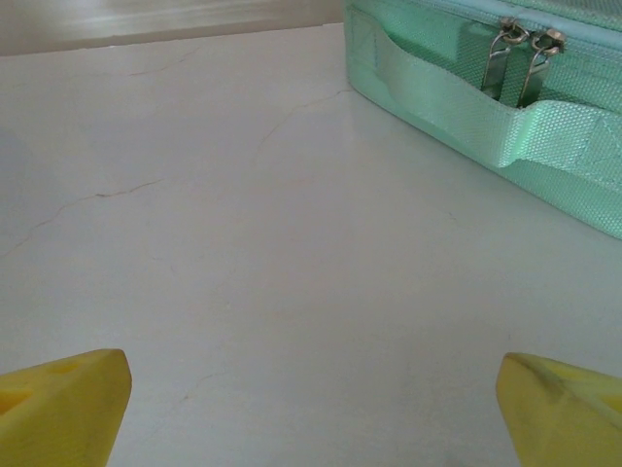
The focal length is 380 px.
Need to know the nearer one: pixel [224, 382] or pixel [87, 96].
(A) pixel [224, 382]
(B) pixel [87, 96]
A
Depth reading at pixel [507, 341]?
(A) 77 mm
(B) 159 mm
B
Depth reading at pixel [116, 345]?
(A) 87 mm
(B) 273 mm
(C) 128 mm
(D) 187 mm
D
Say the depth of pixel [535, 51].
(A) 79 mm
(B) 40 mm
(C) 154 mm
C
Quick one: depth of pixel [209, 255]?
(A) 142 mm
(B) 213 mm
B
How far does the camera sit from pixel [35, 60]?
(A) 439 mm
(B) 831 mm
A
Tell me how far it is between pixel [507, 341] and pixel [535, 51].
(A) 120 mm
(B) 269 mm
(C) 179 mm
A
